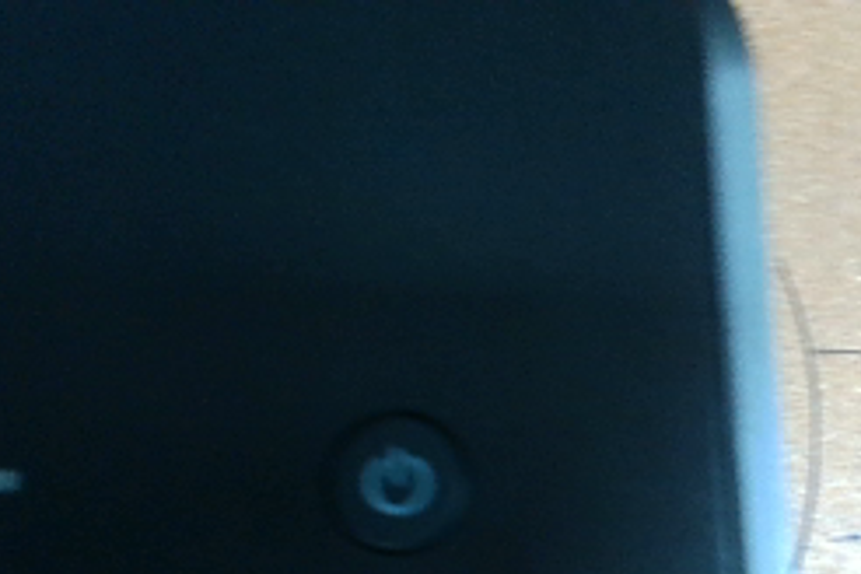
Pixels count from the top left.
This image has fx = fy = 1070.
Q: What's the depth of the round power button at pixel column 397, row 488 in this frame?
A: 9.2 centimeters
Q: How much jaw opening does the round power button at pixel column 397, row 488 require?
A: 1.2 centimeters
